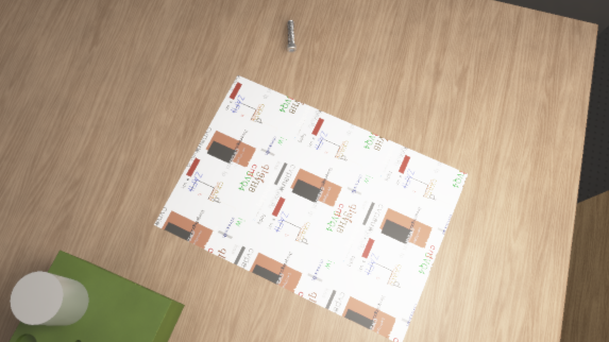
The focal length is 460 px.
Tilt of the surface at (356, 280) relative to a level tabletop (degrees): 0 deg
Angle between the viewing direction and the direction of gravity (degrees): 21 deg
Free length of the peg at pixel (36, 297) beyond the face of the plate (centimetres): 6 centimeters
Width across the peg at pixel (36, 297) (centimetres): 4 centimeters
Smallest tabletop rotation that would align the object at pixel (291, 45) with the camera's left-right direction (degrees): 88 deg
